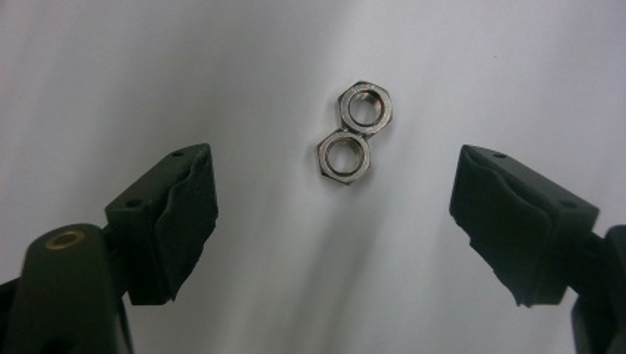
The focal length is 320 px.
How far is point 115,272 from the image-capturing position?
0.069 m

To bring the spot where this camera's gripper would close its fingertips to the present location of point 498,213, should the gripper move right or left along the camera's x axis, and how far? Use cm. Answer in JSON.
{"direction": "right", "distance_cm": 3.9}

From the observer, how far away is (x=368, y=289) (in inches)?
5.27

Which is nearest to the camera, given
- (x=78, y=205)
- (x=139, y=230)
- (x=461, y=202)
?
(x=139, y=230)

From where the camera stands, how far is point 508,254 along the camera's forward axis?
0.265 feet

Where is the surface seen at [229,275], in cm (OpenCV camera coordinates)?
(-3.4, 4.1, 13.1)

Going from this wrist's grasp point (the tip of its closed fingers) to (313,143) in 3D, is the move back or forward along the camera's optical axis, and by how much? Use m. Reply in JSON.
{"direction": "forward", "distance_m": 0.023}

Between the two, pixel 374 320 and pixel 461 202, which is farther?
pixel 374 320

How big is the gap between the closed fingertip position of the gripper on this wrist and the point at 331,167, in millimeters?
22

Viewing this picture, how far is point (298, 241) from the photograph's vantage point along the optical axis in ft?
0.437

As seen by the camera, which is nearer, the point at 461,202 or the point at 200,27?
the point at 461,202

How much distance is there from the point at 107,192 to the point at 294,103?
0.279ft

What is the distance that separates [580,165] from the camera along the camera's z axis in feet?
0.465

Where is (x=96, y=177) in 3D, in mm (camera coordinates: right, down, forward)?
(-88, 1, 129)

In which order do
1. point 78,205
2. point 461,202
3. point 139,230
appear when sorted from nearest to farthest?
point 139,230 → point 461,202 → point 78,205

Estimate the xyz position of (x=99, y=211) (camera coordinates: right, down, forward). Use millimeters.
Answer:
(-86, 14, 129)

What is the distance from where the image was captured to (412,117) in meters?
0.138

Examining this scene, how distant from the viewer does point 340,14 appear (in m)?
0.138

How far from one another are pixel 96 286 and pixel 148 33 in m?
0.115

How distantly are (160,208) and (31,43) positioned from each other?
0.379 ft

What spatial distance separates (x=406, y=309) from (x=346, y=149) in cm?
7.2

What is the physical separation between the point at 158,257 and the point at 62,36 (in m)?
0.118

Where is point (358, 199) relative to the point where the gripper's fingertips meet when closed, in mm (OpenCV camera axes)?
(9, 3, 23)

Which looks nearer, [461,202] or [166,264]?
[166,264]

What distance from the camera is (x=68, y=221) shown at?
5.04 inches

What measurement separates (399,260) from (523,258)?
2.47 inches

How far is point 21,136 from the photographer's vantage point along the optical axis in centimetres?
12.8
